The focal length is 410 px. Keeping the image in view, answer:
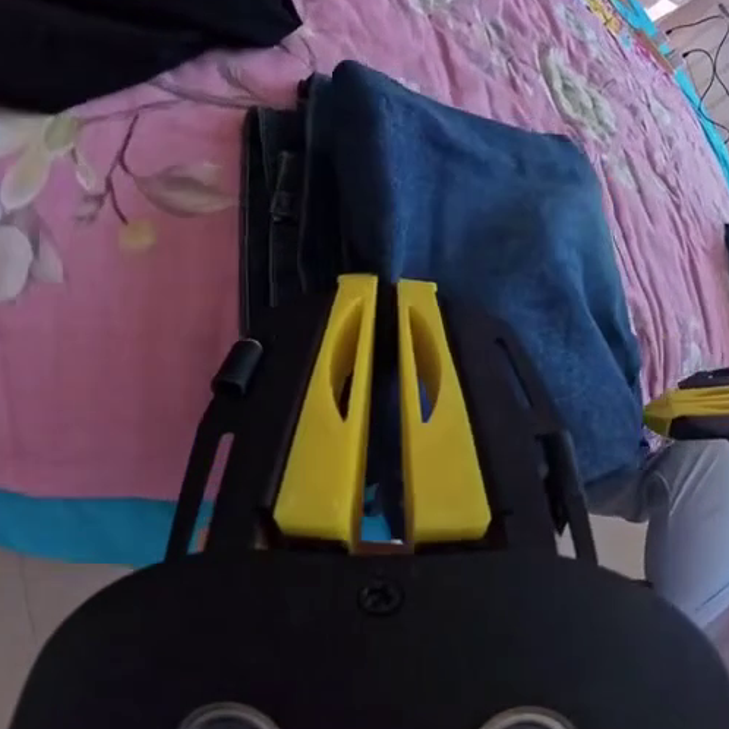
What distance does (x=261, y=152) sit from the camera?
0.243 meters

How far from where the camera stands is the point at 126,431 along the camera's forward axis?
0.690 feet

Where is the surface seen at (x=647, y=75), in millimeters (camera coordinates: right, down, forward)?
(741, -716, 722)

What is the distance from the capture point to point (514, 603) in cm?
5.2

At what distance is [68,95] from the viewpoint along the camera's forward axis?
0.181 meters

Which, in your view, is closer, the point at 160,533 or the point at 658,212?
the point at 160,533

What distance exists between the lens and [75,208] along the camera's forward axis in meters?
0.193

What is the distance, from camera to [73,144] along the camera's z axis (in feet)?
0.626

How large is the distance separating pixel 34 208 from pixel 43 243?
0.022m

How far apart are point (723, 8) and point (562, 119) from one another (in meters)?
2.089

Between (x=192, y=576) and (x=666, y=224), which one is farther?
(x=666, y=224)

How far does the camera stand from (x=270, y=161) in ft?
0.784

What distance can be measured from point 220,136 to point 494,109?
1.028ft

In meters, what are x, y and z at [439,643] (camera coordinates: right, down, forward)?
(0.009, 0.038, 0.049)

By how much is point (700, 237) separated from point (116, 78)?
0.877m

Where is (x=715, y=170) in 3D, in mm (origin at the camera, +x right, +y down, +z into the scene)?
(982, -489, 792)

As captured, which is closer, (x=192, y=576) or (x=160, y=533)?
(x=192, y=576)

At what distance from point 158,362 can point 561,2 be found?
986mm

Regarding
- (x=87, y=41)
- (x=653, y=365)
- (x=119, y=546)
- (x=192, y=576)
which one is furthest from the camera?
(x=653, y=365)

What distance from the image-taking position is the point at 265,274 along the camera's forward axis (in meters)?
0.242

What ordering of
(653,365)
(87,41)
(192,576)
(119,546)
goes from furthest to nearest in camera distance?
(653,365) > (119,546) > (87,41) > (192,576)

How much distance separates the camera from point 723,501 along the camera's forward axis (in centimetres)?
46.4

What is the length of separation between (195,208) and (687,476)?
737mm
